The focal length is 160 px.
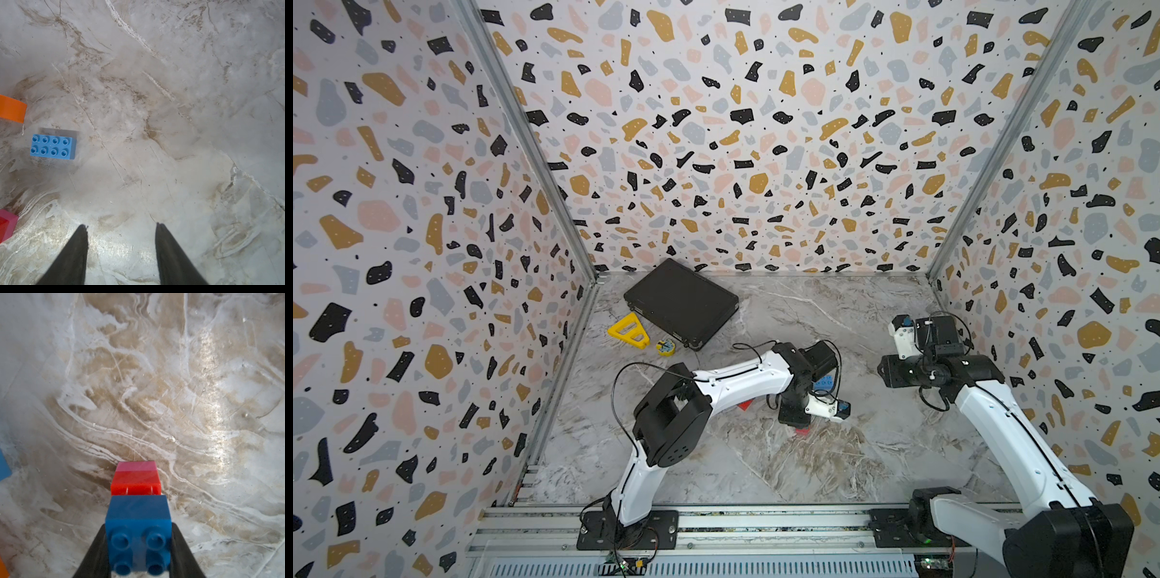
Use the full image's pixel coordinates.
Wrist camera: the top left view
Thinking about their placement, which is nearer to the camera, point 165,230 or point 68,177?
point 165,230

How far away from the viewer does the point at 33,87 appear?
25.6 centimetres

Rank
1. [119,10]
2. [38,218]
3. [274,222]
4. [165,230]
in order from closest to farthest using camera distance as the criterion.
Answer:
1. [165,230]
2. [38,218]
3. [274,222]
4. [119,10]

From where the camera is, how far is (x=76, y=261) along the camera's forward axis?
7.1cm

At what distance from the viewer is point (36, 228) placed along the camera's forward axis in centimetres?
23.4

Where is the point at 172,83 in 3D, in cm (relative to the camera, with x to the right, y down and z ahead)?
(4.7, -9.0, 26.9)

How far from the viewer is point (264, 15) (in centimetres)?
28.9

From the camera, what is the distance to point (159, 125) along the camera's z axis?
0.857ft

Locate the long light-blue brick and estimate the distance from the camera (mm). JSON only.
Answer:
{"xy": [53, 147], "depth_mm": 229}

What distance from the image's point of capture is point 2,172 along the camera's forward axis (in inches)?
9.41

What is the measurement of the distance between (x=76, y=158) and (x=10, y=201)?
126 mm

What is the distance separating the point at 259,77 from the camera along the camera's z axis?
278 millimetres

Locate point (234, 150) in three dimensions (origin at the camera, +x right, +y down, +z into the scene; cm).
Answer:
(13.8, 1.1, 26.4)

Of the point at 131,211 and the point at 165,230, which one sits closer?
the point at 165,230

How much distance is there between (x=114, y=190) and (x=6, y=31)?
33.3 cm

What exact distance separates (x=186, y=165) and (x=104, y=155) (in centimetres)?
12.7

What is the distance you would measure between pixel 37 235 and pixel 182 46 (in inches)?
14.57

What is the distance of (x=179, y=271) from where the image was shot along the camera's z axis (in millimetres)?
64
